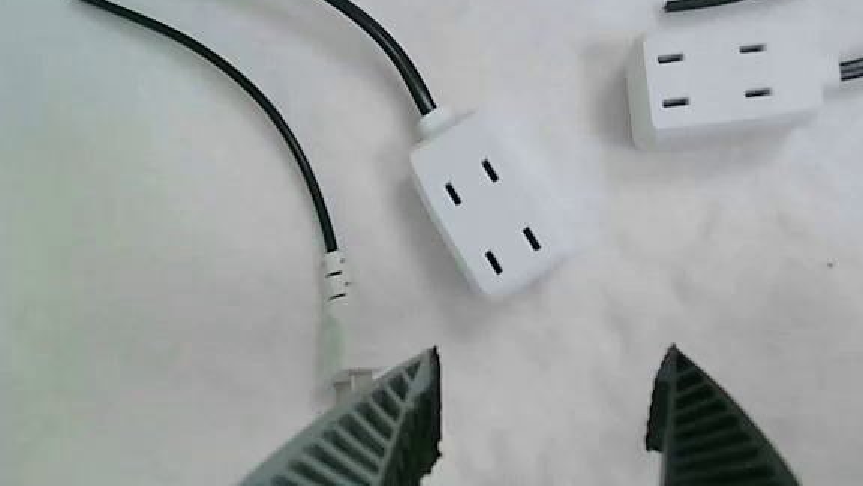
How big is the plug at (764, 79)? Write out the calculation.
Actual span ≈ 5.9 cm
Edges: (628, 92), (838, 72)
Apparent span = sqrt((838 - 628)^2 + (92 - 72)^2) = 211 px
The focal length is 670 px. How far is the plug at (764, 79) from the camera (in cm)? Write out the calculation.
Distance from the camera = focal length * actual span / apparent span = 670 * 5.9 / 211 = 18.7 cm
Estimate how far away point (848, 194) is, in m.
0.196
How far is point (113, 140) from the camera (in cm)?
21.4
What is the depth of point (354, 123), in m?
0.208
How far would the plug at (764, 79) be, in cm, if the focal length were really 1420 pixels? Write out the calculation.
Distance from the camera = focal length * actual span / apparent span = 1420 * 5.9 / 211 = 39.7 cm
